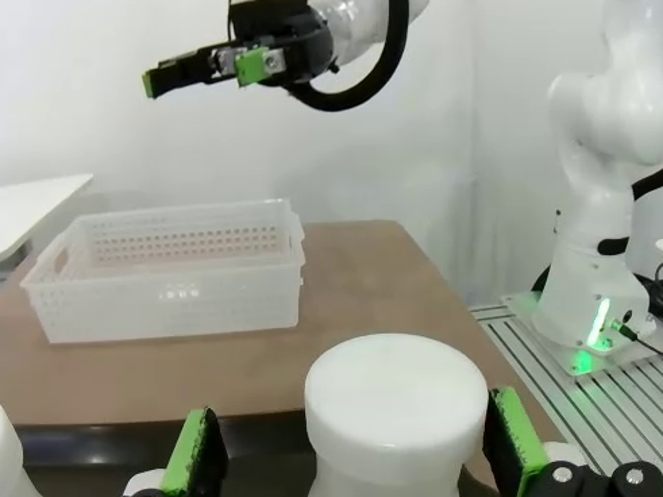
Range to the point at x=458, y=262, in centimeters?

approx. 169.1 cm

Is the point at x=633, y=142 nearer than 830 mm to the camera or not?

yes

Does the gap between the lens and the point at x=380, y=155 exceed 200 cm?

no

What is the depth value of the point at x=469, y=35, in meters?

approx. 1.392 m

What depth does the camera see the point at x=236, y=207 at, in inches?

approx. 24.5 in

